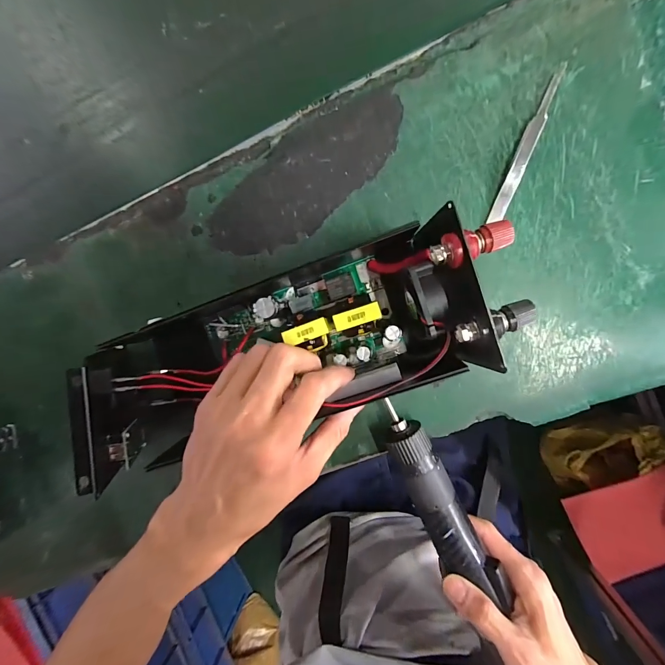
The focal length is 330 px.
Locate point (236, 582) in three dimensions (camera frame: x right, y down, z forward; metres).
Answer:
(-0.288, 0.749, 0.978)

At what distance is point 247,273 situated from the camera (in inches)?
10.91

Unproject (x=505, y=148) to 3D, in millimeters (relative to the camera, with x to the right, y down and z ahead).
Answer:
(130, -138, 245)

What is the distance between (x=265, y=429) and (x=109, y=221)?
0.247 metres

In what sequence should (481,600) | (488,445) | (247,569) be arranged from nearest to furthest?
(481,600)
(488,445)
(247,569)

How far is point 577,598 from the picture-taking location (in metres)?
0.892

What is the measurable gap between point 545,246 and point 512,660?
0.289 metres

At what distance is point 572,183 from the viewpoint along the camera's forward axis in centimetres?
24.2

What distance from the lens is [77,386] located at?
0.209 meters

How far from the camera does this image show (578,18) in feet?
0.750

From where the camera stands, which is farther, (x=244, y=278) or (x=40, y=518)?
(x=40, y=518)

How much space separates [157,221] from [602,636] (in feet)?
4.363

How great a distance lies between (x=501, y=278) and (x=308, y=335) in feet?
0.515

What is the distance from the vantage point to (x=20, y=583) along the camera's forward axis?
13.74 inches

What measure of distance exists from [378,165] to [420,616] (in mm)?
412

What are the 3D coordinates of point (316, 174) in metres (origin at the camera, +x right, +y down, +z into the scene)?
(-0.013, -0.127, 0.263)

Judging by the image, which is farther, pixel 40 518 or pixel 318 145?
pixel 40 518

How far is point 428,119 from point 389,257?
107 millimetres

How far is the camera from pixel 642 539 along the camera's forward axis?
80.7 cm

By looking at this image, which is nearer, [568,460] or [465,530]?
[465,530]

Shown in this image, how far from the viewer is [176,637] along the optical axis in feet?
2.362

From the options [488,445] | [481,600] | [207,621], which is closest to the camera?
[481,600]

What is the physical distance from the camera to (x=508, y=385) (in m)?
0.263
